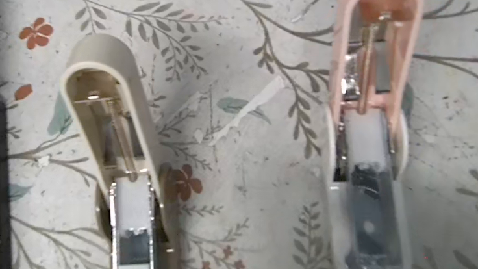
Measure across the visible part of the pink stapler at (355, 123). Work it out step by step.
Real span ≈ 2.7 cm
Endpoints: (329, 122), (405, 125)
Apparent span = √((405 - 329)² + (125 - 122)²) = 76 px
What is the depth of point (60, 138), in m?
0.202
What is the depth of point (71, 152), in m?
0.199
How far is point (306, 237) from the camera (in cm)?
17.2
